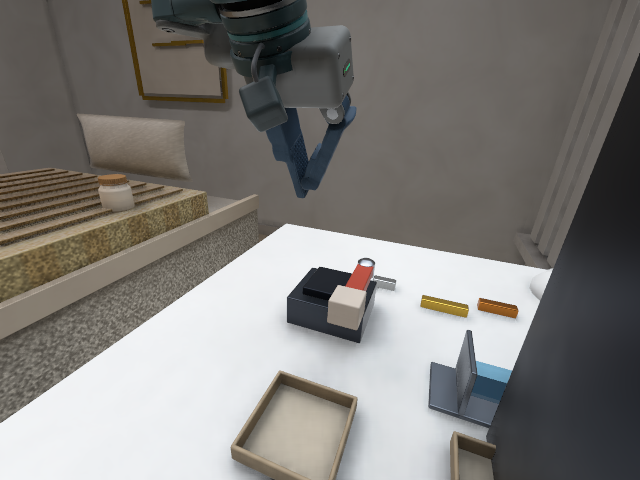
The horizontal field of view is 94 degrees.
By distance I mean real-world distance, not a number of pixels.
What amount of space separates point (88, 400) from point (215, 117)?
243.7cm

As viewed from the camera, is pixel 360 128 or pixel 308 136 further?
pixel 308 136

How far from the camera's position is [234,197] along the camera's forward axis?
8.535 ft

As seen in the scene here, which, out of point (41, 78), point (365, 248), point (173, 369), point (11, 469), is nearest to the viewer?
point (11, 469)

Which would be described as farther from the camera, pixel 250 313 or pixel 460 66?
pixel 460 66

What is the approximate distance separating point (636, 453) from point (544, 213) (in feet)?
6.061

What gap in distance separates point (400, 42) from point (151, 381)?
6.753 ft

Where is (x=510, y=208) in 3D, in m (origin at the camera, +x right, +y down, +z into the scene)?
(1.193, -0.197, 1.879)

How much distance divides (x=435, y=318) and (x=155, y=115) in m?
2.910

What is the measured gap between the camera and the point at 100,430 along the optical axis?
28.5 centimetres

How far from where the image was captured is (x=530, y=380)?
222 millimetres

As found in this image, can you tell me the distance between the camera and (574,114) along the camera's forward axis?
1466 millimetres

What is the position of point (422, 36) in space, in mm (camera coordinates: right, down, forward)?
(588, -1167, 1720)

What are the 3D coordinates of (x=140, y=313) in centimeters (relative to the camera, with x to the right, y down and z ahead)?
(-51.1, 20.9, 85.4)

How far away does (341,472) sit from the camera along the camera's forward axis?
0.853ft

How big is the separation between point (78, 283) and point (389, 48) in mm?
1933

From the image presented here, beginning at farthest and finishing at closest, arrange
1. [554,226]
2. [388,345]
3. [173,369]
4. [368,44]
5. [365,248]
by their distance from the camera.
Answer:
[368,44], [554,226], [365,248], [388,345], [173,369]

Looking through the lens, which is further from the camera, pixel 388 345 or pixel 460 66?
pixel 460 66

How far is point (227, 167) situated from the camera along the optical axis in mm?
2515

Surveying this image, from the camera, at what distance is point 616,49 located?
119.5 centimetres

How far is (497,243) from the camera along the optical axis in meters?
1.980

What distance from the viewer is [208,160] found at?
2.557m

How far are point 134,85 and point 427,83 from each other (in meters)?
2.373
